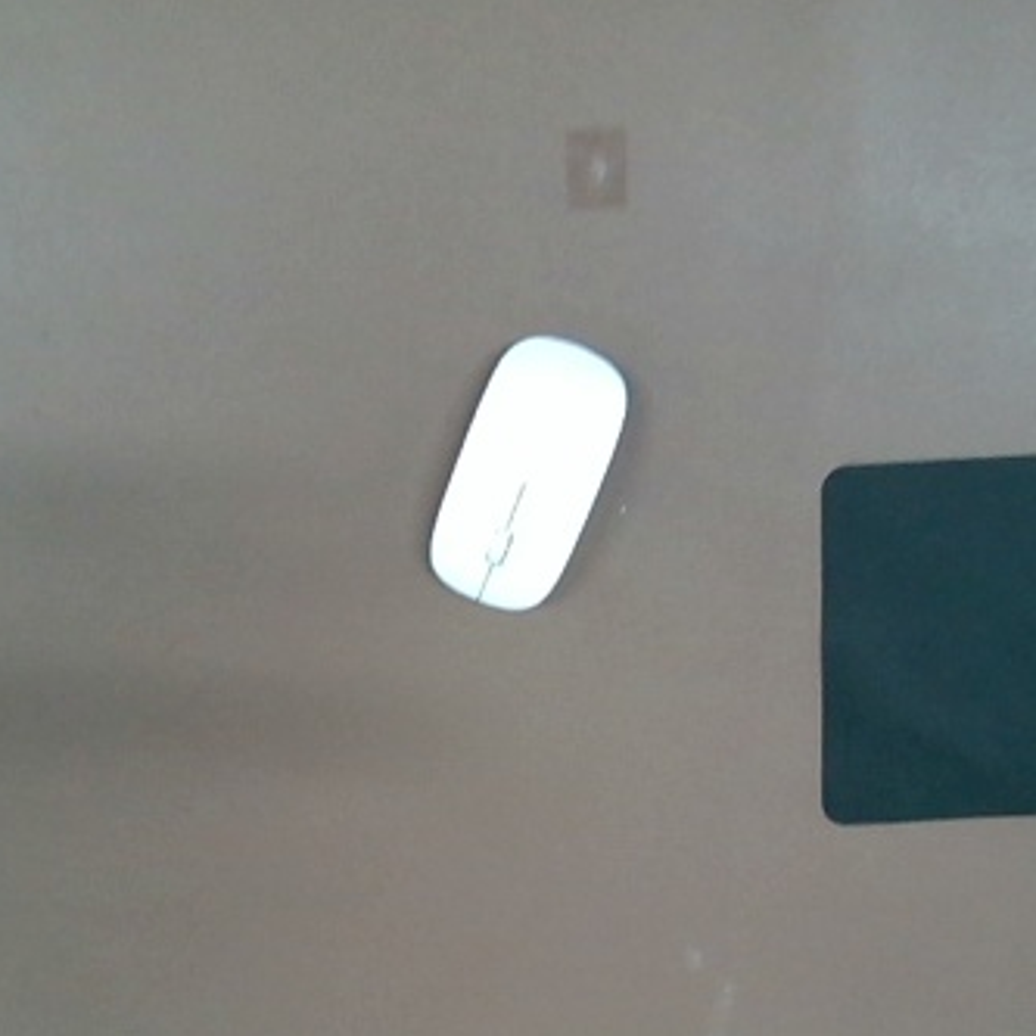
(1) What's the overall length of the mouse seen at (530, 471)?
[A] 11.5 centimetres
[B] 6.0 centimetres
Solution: [A] 11.5 centimetres
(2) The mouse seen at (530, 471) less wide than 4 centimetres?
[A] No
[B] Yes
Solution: [A] No
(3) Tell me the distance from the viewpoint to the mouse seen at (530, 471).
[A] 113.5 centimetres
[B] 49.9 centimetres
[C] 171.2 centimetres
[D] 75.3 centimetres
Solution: [B] 49.9 centimetres
